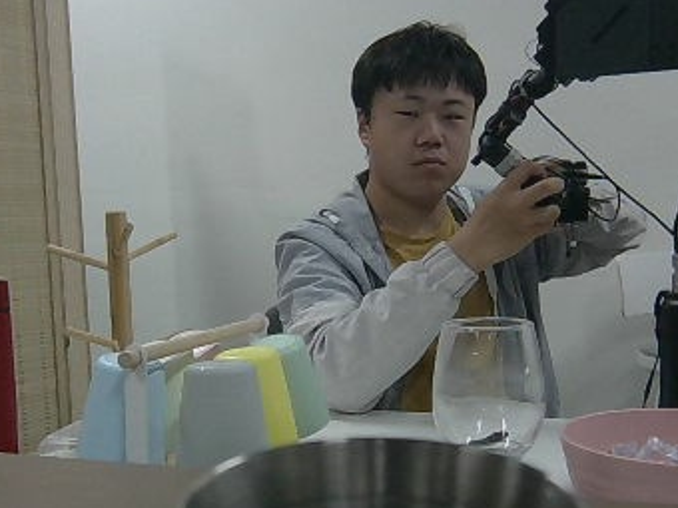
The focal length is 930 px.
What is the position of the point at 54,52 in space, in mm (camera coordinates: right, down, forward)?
(-612, -433, 2007)

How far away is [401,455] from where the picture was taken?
0.25 m

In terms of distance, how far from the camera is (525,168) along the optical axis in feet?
3.89

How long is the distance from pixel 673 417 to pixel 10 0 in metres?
1.54

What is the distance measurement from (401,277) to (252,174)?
151.5 cm

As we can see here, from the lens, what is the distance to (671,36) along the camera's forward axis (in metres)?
1.08

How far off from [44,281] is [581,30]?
1223mm

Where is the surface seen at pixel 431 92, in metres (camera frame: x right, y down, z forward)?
(0.127, -0.221, 1.303)

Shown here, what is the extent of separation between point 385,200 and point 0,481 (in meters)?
0.90

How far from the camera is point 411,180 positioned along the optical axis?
1.34 m

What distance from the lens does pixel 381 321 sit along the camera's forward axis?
1.19 meters

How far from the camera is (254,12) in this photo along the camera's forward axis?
2635mm

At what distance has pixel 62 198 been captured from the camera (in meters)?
1.98

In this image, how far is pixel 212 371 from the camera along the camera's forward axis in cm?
70.1

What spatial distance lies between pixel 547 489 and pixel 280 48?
2479 mm

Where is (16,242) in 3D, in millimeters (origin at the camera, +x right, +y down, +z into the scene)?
(-641, -24, 1827)

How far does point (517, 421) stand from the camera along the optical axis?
2.031 ft
